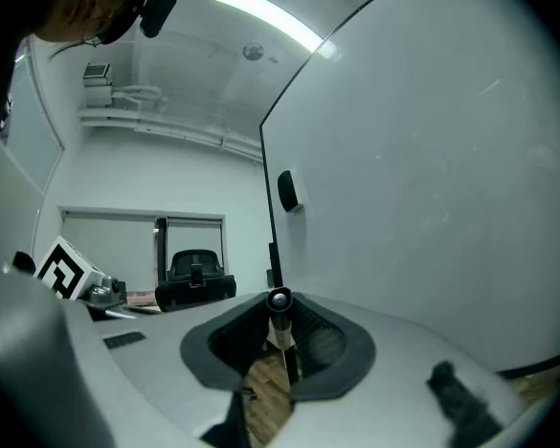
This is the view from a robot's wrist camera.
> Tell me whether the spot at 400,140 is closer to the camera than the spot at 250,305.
Nope
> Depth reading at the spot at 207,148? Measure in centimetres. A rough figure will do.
Depth: 196 cm.
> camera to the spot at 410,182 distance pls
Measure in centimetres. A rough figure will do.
I'd estimate 17 cm.
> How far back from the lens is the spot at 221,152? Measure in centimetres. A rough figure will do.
Roughly 209 cm.
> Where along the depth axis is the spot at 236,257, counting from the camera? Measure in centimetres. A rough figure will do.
About 184 cm from the camera.
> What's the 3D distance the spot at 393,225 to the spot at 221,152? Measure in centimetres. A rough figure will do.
Straight line: 249 cm.
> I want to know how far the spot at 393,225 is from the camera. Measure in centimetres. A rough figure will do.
About 19 cm.
